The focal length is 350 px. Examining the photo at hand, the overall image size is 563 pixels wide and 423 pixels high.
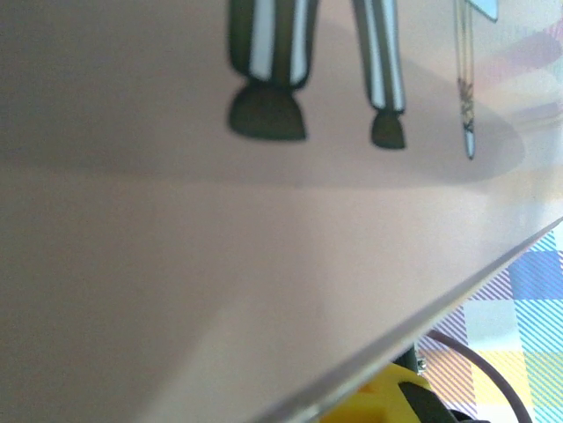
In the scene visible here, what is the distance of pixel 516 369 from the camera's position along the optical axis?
0.595 m

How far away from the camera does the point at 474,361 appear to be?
2.008 ft

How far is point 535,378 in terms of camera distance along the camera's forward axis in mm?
586

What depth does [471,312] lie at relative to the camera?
2.084 ft

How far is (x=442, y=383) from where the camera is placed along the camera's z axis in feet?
2.014

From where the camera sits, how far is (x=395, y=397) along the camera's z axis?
0.191 feet

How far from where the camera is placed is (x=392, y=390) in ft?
0.197

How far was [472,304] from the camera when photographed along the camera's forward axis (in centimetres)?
63.9

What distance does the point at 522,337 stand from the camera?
60.6cm
